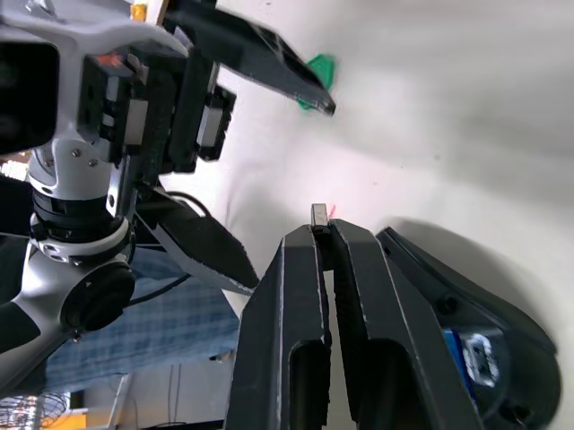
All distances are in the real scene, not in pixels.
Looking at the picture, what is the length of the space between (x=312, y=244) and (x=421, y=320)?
26mm

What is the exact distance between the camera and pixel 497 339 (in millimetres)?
129

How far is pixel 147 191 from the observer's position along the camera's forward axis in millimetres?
160

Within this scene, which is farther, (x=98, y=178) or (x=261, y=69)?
(x=98, y=178)

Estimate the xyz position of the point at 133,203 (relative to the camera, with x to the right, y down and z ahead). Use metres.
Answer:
(-0.069, -0.003, 0.158)

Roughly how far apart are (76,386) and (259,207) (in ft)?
1.908

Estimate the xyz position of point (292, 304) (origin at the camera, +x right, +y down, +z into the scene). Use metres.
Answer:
(0.001, 0.016, 0.062)

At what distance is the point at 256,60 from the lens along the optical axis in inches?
5.23

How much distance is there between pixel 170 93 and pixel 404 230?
138 millimetres

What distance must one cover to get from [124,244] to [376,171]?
208 mm

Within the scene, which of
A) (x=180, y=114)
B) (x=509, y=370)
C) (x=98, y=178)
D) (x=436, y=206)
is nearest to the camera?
(x=509, y=370)

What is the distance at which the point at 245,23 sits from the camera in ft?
0.433

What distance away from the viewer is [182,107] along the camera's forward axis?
0.493ft

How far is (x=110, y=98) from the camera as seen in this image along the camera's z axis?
0.424ft

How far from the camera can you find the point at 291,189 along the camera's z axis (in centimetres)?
29.1

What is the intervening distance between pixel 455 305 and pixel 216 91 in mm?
137

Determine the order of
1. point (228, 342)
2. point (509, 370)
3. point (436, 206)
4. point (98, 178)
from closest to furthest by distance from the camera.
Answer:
point (509, 370)
point (436, 206)
point (98, 178)
point (228, 342)

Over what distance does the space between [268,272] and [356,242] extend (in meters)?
0.021

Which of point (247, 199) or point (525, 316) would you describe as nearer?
point (525, 316)

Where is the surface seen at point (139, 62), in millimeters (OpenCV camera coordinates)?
(-55, -56, 133)

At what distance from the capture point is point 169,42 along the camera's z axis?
14.2 centimetres

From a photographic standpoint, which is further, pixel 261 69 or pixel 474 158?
pixel 474 158

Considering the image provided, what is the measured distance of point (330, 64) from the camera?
273 millimetres
